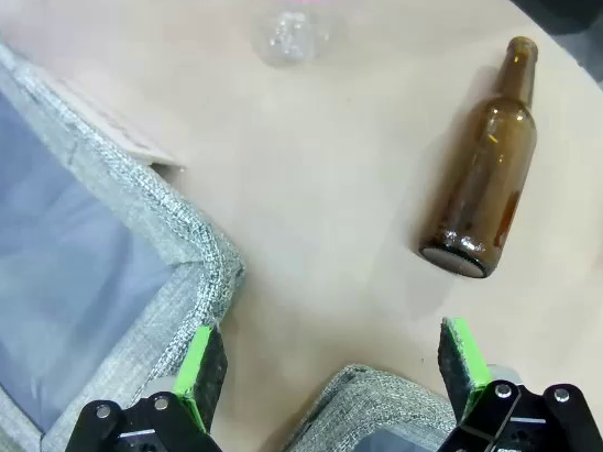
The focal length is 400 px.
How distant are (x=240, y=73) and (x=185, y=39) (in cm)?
5.4

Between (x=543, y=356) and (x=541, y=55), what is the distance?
26.9 centimetres

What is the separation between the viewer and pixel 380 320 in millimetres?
257

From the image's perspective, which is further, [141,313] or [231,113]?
[231,113]

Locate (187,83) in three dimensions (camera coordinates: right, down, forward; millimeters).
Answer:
(-82, -101, 265)

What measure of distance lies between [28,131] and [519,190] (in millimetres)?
345

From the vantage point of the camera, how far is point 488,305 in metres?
0.265

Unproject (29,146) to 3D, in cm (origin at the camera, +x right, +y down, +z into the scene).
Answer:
(-19.7, -5.6, 23.7)

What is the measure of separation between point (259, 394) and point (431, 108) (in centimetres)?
23.7

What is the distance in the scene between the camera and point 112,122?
0.257 metres

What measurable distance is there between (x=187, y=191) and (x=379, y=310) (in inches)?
5.87

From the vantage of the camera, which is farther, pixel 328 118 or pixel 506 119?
pixel 328 118

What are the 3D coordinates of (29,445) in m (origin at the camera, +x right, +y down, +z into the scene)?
(-0.179, 0.142, 0.188)

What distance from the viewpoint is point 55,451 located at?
183mm

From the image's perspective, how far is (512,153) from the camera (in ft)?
0.744

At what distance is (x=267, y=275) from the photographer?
0.254m

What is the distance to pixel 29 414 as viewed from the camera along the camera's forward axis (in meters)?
0.214

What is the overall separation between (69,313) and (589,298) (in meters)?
0.401

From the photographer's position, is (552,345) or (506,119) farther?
(552,345)

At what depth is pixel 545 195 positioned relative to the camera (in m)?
0.281

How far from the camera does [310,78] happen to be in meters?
0.274
